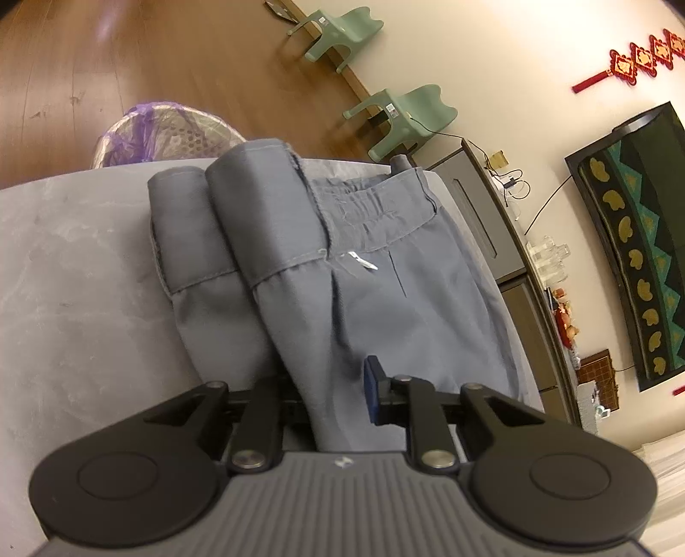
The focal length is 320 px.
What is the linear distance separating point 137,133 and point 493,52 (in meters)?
1.876

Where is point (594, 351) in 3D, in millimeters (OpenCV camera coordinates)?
(1494, 373, 1459)

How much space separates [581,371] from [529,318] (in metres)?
0.684

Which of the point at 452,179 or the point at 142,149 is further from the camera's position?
the point at 452,179

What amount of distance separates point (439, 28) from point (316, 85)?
2.850 feet

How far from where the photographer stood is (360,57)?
67.98 inches

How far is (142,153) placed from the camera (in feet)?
1.185

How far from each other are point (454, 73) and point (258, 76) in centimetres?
110.8

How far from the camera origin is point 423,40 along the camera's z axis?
4.863ft

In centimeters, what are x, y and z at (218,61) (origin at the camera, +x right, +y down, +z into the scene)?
(-54.3, -97.9, 104.2)

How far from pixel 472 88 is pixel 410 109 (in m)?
0.409

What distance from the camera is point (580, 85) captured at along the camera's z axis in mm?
1106

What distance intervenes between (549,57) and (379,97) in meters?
1.048

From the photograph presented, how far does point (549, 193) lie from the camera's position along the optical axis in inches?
55.63

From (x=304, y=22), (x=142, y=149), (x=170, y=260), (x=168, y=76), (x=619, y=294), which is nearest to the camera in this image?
(x=170, y=260)

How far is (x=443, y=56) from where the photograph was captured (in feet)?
4.810

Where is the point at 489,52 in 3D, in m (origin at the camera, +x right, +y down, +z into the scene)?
(0.824, -1.358, 1.316)

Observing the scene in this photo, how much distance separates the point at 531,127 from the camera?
1356 millimetres

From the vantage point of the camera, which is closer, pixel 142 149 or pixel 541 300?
pixel 142 149

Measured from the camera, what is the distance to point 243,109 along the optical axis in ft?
3.429

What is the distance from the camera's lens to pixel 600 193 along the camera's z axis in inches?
46.39

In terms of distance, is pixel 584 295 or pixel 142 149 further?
pixel 584 295

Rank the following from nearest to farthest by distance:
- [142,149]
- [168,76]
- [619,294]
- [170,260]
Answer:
[170,260], [142,149], [168,76], [619,294]
